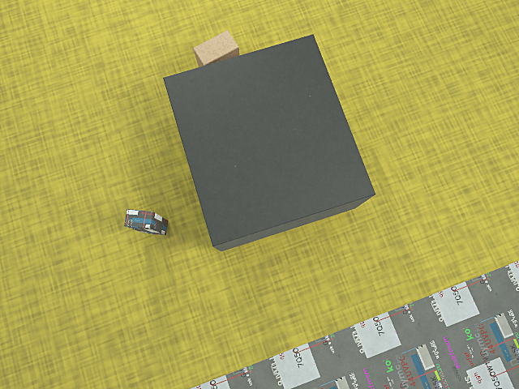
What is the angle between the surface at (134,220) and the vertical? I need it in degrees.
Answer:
90 deg.
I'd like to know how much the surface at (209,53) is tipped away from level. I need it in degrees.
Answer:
0 deg.
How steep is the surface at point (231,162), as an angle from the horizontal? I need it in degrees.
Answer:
0 deg.
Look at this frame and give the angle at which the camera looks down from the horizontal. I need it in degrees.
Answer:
78 deg.
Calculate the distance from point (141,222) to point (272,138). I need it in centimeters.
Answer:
17.0 cm.
